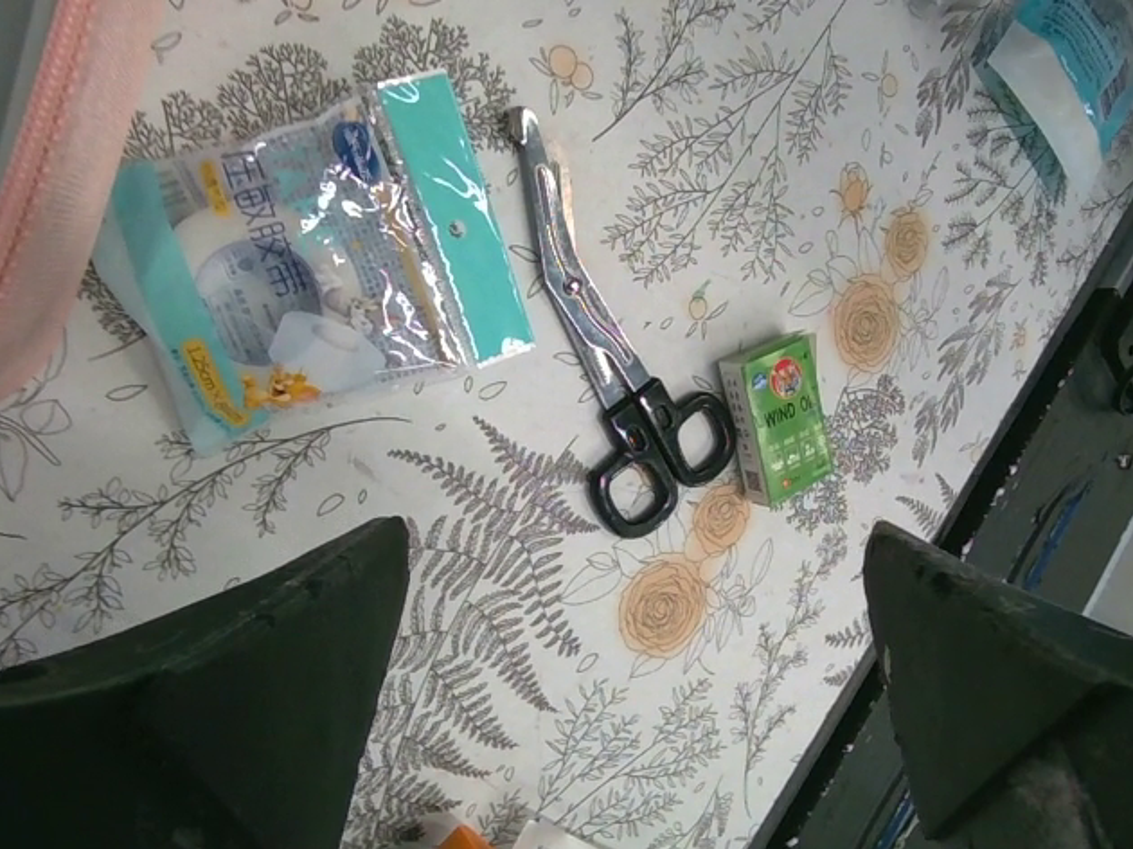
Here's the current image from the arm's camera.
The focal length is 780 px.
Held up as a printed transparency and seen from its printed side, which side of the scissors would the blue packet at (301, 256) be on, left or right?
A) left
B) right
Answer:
A
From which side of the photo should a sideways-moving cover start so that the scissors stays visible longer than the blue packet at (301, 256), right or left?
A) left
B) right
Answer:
A
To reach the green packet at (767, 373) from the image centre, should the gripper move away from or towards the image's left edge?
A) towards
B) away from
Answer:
B
